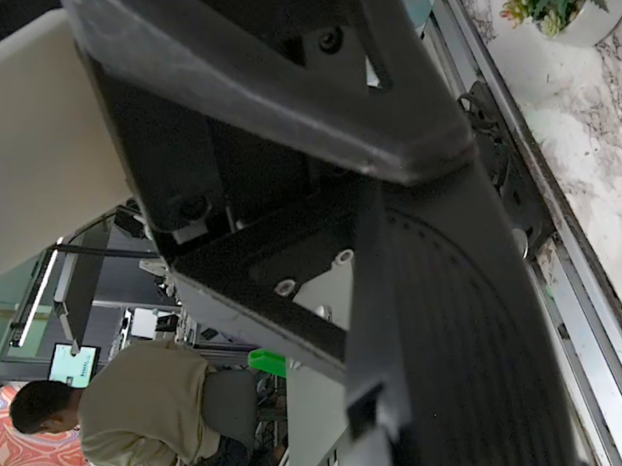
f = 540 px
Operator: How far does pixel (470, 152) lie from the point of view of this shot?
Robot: 8.0 centimetres
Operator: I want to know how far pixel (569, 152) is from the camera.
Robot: 36.9 centimetres
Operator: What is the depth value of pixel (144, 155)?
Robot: 13.8 centimetres
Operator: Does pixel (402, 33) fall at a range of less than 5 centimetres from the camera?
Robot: no
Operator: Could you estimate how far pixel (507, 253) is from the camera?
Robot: 7.0 centimetres
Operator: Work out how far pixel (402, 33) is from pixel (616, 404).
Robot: 28.8 centimetres
